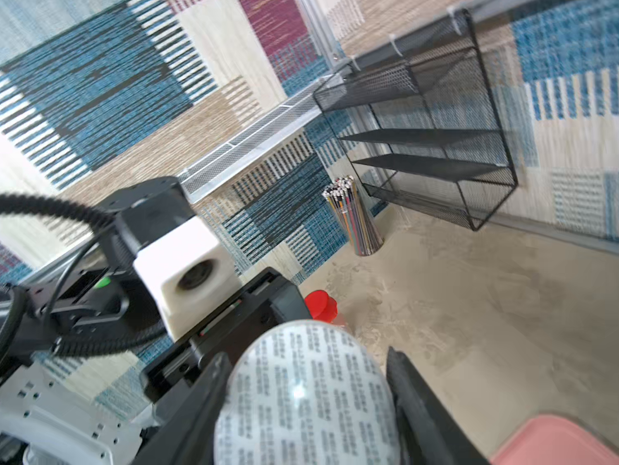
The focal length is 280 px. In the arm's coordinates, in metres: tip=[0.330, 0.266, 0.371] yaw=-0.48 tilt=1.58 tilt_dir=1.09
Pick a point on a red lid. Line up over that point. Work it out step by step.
Red lid: pixel (323, 300)
Going straight down, the gripper lands at: (311, 373)
Error right in the image ≈ -0.120 m, ignoring height (the point only appears right of the landing spot because of the viewpoint)
Error up in the image ≈ 0.338 m
Image right, in the arm's axes = (cos(yaw), sin(yaw)) = (cos(-0.48), sin(-0.48)) = (0.887, -0.462)
Image up, in the arm's axes = (-sin(yaw), cos(yaw)) = (0.462, 0.887)
Move = error right × image right + error up × image up = -0.120 × (0.887, -0.462) + 0.338 × (0.462, 0.887) = (0.050, 0.355) m
Target = tip + move = (0.330, 0.266) + (0.050, 0.355) = (0.380, 0.621) m
Distance to move = √(0.050² + 0.355²) = 0.359 m
Lined up already (within 0.02 m)? 0.359 ≥ 0.02, so no
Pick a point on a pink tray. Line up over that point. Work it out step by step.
Pink tray: pixel (549, 441)
Going straight down, the gripper lands at: (311, 373)
Error right in the image ≈ 0.096 m
Error up in the image ≈ 0.113 m, ignoring height (the point only appears below the landing spot because of the viewpoint)
Image right, in the arm's axes = (cos(yaw), sin(yaw)) = (cos(-0.48), sin(-0.48)) = (0.887, -0.462)
Image up, in the arm's axes = (-sin(yaw), cos(yaw)) = (0.462, 0.887)
Move = error right × image right + error up × image up = 0.096 × (0.887, -0.462) + 0.113 × (0.462, 0.887) = (0.137, 0.056) m
Target = tip + move = (0.330, 0.266) + (0.137, 0.056) = (0.467, 0.322) m
Distance to move = √(0.137² + 0.056²) = 0.148 m
Lined up already (within 0.02 m)? 0.148 ≥ 0.02, so no
